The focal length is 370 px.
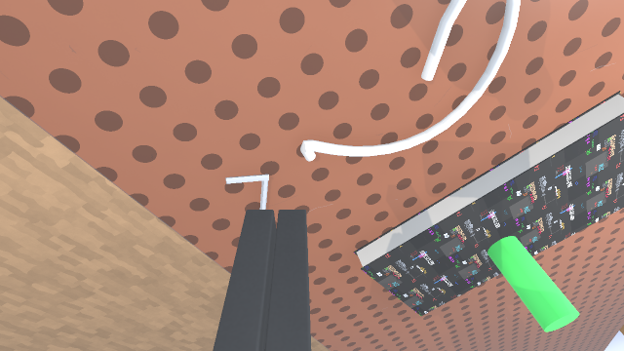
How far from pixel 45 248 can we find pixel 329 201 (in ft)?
4.88

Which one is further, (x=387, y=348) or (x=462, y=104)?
(x=387, y=348)

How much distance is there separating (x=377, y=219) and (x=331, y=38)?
0.542ft

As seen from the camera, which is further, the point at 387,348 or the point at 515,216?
the point at 387,348

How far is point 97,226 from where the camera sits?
136.3cm

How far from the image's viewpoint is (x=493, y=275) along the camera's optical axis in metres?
0.41

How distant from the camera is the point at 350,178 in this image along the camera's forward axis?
0.26 meters

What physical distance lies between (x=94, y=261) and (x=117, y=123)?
1.55 m

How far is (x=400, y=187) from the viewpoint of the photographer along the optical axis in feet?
0.94

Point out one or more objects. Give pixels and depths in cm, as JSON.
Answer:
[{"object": "hex key", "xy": [253, 178], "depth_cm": 23.4}, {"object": "book", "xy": [504, 206], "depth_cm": 31.3}, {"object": "cylinder", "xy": [532, 284], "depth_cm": 32.0}]

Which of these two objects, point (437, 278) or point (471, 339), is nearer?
point (437, 278)

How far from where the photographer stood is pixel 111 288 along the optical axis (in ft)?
5.31

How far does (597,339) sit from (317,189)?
1026 millimetres

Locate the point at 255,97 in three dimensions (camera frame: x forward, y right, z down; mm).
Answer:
(200, -30, -41)

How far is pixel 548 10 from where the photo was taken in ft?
0.70

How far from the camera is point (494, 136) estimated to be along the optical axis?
0.28m

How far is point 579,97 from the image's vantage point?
274 millimetres

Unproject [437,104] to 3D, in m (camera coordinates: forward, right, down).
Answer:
(0.239, 0.080, -0.045)
